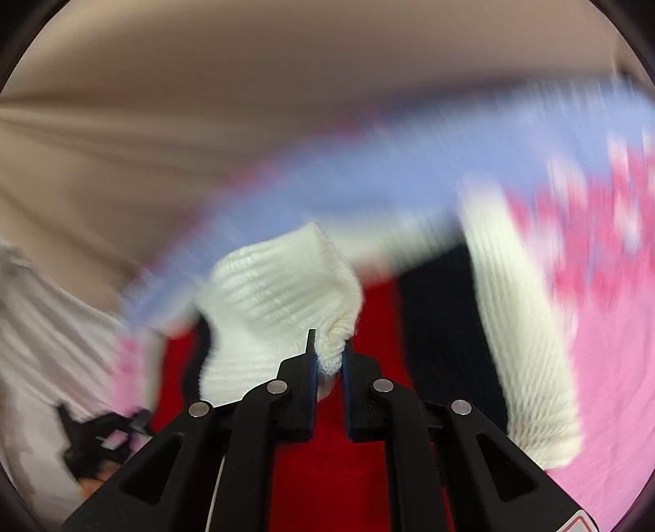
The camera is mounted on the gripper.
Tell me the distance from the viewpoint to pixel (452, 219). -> 0.171 m
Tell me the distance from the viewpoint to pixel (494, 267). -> 0.143 m
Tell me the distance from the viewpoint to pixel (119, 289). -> 0.559 m
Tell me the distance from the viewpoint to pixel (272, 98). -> 0.307 m
